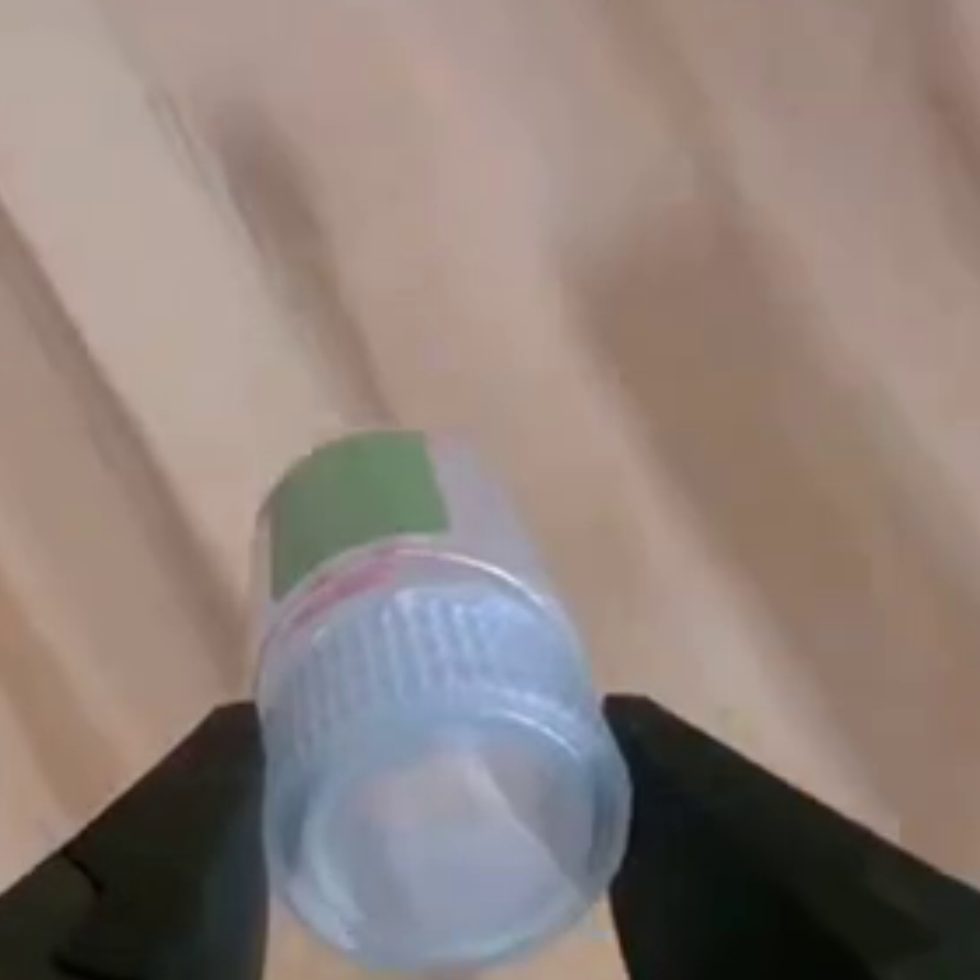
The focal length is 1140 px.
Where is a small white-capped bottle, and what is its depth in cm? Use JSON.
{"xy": [446, 778], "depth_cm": 8.9}
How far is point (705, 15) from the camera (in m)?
0.223
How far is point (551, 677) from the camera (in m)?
0.093
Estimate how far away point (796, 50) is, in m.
0.221
